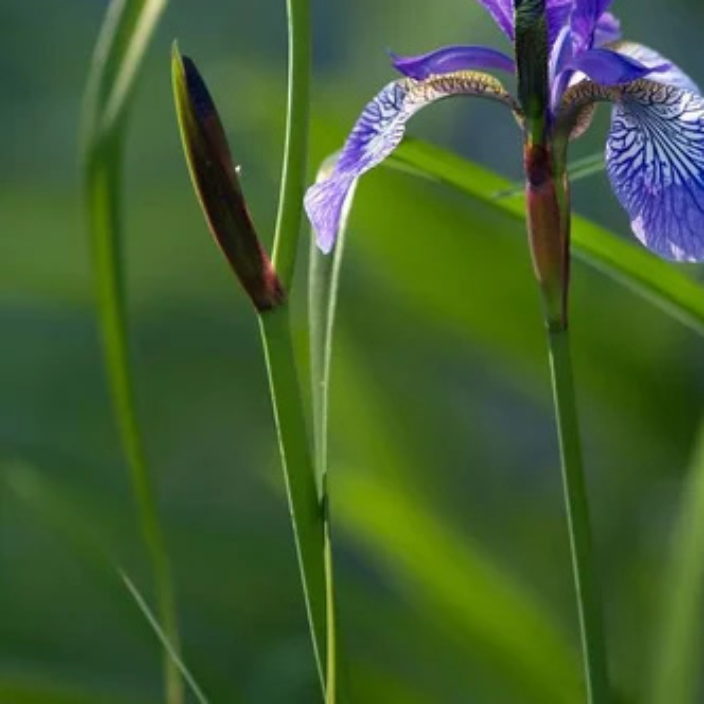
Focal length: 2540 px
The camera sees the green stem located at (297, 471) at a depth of 45.4cm.
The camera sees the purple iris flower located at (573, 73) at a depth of 49.4cm.
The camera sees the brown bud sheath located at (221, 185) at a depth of 46.0cm.
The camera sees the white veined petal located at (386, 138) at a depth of 45.3cm.
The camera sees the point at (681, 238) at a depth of 44.1cm.
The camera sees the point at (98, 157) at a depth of 57.2cm.
